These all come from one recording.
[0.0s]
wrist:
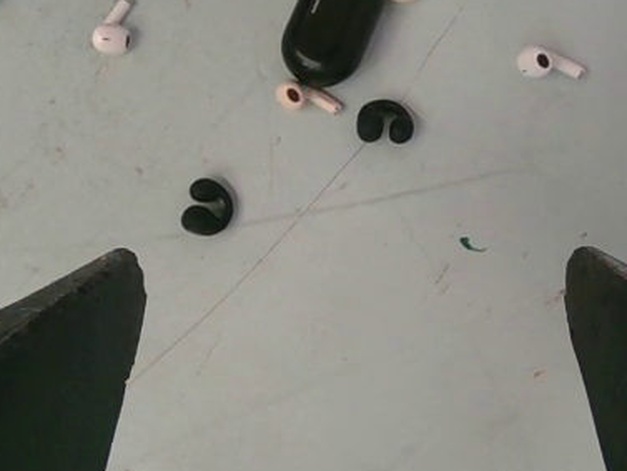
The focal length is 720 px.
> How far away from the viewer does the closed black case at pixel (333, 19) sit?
326 mm
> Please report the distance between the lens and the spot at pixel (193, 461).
327 mm
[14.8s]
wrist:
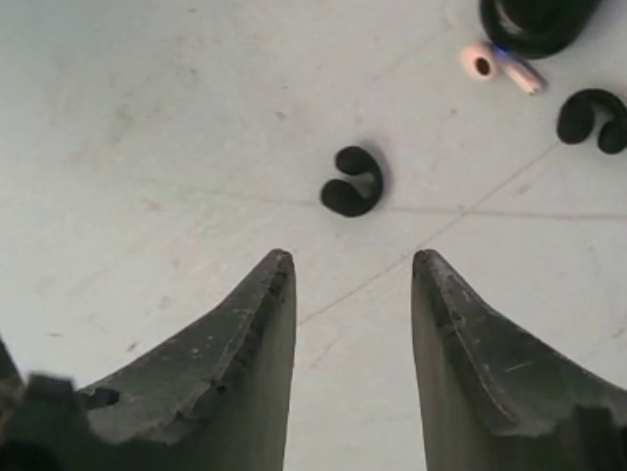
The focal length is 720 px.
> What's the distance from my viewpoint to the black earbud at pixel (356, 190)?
275 mm
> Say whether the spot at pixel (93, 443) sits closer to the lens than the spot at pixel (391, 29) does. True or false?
true
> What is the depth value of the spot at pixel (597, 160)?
254 mm
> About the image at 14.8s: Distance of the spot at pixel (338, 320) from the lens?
288 mm
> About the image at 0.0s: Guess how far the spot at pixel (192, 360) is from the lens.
334 mm
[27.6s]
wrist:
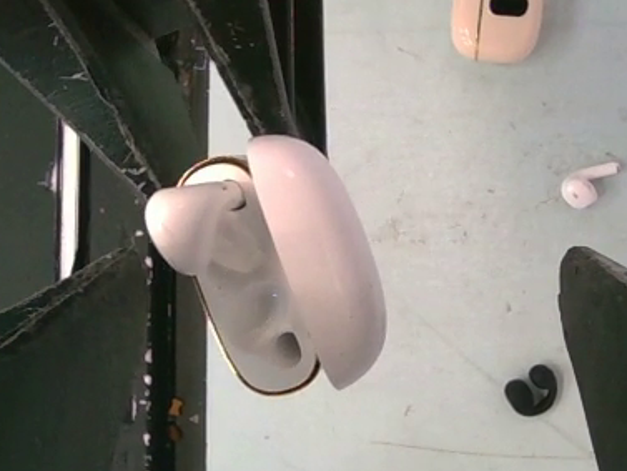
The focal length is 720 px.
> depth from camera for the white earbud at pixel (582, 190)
348 mm
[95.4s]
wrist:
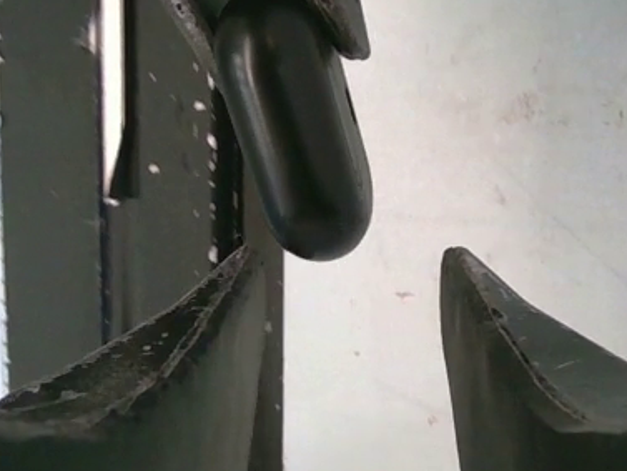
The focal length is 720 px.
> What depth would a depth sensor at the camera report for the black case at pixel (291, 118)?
154 mm
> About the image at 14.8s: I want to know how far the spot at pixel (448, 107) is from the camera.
269 mm
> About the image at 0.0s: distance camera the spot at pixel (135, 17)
367 mm
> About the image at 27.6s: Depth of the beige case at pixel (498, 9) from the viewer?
349 mm
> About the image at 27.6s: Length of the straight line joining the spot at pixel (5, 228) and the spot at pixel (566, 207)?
326 mm
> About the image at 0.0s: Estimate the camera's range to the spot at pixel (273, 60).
352 mm
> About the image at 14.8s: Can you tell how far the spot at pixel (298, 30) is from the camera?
286 mm
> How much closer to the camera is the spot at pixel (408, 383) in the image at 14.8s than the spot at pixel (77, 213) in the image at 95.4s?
85 mm
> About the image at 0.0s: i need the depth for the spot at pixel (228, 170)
346 mm
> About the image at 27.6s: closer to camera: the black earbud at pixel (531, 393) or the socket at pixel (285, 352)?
the socket
